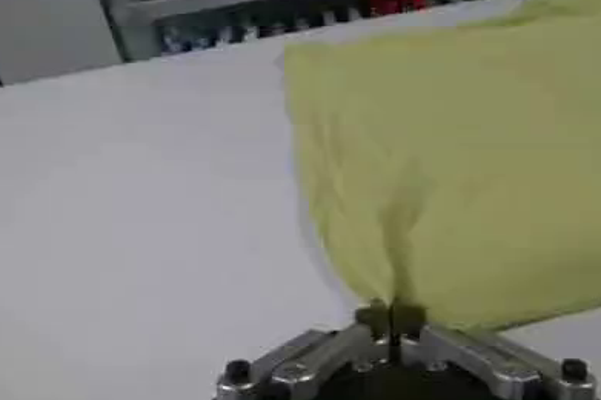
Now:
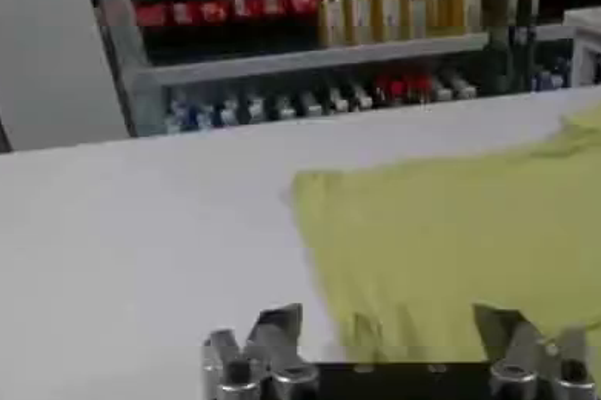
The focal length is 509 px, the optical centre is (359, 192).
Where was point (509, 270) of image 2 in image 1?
[497, 145]
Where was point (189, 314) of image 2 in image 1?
[204, 201]
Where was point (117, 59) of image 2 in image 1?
out of view
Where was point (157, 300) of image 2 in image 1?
[173, 193]
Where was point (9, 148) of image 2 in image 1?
[9, 97]
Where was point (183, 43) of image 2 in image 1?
out of view
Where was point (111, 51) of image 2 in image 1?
out of view
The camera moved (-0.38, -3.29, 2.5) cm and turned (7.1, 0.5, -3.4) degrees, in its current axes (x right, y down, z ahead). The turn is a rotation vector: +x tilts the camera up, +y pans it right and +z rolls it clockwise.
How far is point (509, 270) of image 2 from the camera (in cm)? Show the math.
Match in image 1: (497, 145)
Lens distortion: small
With the camera's turn undone = (497, 145) rotated by (-7.1, -0.5, 3.4) degrees = (493, 216)
Disparity in y = 216 - 270 = -54 px
Pixels from centre = 216 - 192 = 24 px
Depth = (focal length × move down - pixels from centre × move ahead) / disparity = (509 × (-3.29) - 24 × 2.5) / (-54) = (-1674.61 - 60) / (-54) = -1734.61 / (-54) = 32.1 cm
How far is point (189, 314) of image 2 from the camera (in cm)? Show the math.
Match in image 1: (204, 201)
Lens distortion: small
With the camera's turn undone = (204, 201) rotated by (-7.1, -0.5, 3.4) degrees = (196, 255)
Disparity in y = 255 - 314 = -59 px
Pixels from centre = 255 - 192 = 63 px
Depth = (focal length × move down - pixels from centre × move ahead) / disparity = (509 × (-3.29) - 63 × 2.5) / (-59) = (-1674.61 - 157.5) / (-59) = -1832.11 / (-59) = 31.1 cm
